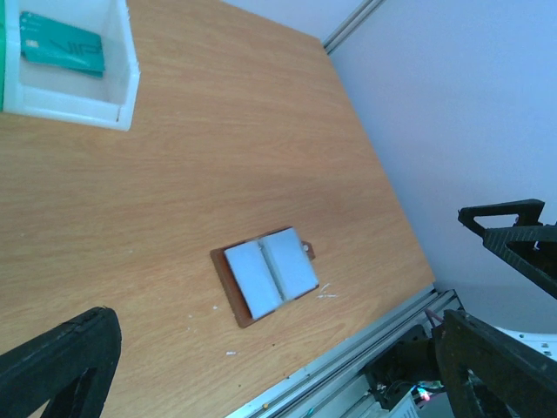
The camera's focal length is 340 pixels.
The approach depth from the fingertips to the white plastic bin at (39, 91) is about 28 cm.
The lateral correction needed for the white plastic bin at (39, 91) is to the left.
